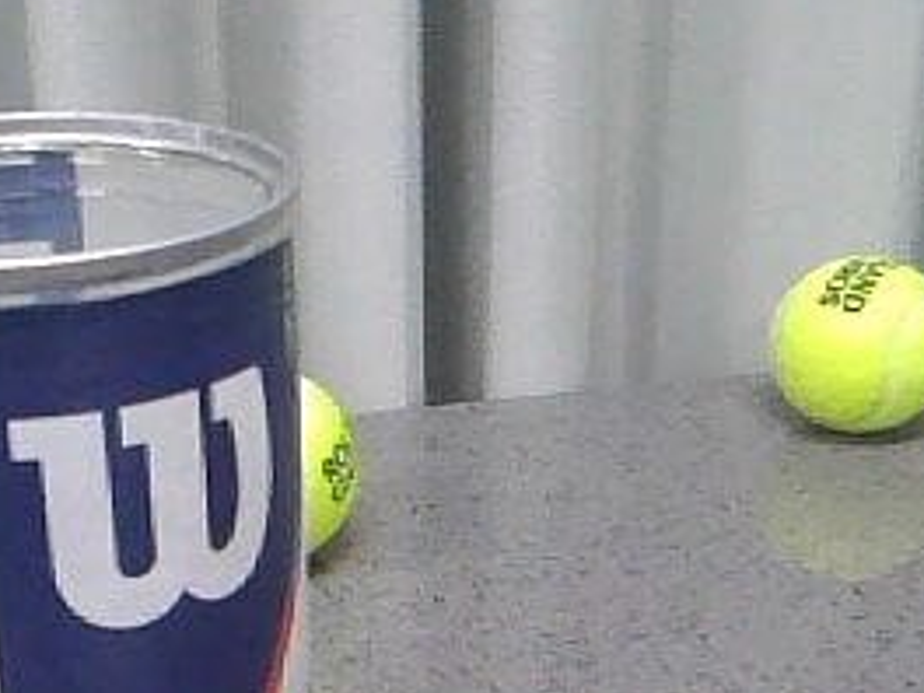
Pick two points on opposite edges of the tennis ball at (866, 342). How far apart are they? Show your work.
Real size ≈ 6.5 cm
Edges: (866, 257), (866, 432)
Size in pixels = 432 − 257 = 175 px
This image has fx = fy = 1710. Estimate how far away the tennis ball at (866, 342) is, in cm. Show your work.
Depth = focal length × real size ÷ size in pixels = 1710 × 6.5 ÷ 175 = 63.5 cm
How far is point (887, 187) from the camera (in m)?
0.701
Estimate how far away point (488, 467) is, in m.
0.645
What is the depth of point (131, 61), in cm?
62.8
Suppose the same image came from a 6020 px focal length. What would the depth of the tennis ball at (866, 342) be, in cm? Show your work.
Depth = focal length × real size ÷ size in pixels = 6020 × 6.5 ÷ 175 = 223.6 cm
